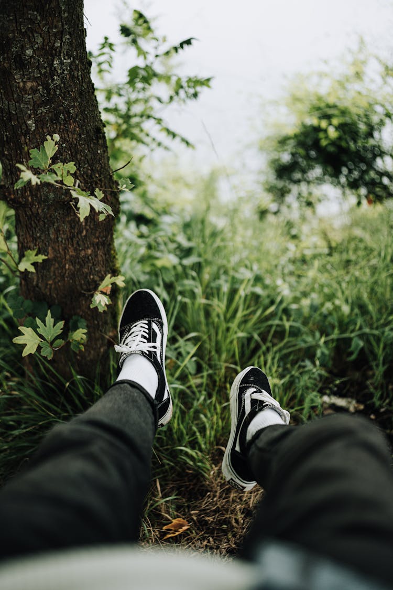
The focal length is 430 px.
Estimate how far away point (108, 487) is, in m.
0.518
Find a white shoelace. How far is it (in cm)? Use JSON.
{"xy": [138, 340], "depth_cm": 88.7}
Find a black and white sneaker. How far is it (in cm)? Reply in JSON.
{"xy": [146, 341], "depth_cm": 90.8}
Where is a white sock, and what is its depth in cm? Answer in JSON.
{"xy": [140, 373], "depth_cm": 80.6}
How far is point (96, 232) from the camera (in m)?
0.816
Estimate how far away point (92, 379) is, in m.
0.936
